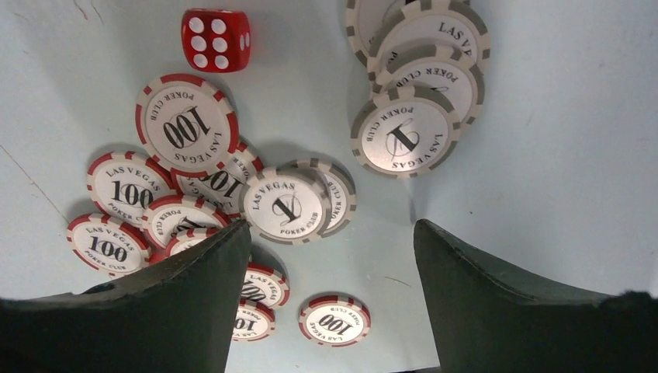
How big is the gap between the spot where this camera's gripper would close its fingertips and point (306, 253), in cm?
2.3

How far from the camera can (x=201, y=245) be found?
113 mm

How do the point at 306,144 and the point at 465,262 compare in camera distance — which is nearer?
the point at 465,262

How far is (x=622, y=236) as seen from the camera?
6.01 inches

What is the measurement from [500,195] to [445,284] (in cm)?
5.8

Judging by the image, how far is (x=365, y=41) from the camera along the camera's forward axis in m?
0.112

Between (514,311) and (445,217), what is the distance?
3.39 inches

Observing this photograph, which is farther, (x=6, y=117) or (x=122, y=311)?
(x=6, y=117)

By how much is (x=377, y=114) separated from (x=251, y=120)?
4.9 cm

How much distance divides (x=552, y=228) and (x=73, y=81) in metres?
0.209

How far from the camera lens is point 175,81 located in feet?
0.394

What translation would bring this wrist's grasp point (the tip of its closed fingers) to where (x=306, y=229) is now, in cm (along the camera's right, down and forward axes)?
(-1.0, 0.1, -0.2)

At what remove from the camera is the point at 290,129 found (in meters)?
0.132

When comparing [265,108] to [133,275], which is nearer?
[133,275]

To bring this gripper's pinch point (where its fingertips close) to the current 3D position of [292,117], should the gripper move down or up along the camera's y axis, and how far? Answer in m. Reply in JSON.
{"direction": "up", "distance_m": 0.045}

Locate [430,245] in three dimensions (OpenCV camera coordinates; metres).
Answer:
(0.036, 0.022, 0.124)

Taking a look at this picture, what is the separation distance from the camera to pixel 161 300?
7.5 centimetres

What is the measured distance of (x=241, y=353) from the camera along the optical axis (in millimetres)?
205

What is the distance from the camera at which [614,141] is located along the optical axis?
0.130 m

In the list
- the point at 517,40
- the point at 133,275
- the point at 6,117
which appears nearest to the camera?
the point at 133,275

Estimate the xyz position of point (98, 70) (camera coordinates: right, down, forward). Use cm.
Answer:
(-8.6, -4.3, 12.2)

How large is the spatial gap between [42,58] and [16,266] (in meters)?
0.120

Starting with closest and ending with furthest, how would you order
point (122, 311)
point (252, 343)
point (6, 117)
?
point (122, 311) → point (6, 117) → point (252, 343)

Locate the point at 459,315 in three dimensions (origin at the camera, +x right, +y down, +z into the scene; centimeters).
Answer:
(3.7, 3.7, 9.5)

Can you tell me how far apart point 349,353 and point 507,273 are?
0.478 ft

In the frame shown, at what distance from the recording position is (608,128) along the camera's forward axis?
0.127 meters

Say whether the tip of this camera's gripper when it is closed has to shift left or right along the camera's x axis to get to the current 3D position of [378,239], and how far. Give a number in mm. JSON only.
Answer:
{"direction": "right", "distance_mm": 23}
